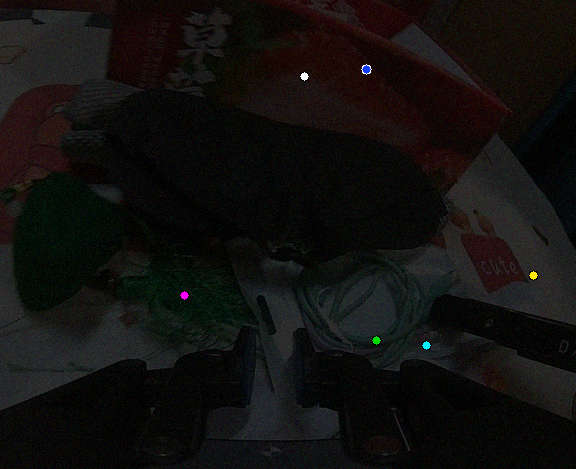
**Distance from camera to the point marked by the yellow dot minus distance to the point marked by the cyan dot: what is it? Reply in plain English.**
16.0 cm, approximately.

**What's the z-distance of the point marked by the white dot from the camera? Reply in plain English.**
Looks like 23.2 cm.

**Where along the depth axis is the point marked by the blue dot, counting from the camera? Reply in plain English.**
I'd estimate 23.1 cm.

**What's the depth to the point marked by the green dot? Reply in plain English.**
19.1 cm.

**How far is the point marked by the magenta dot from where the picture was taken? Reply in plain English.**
18.8 cm or so.

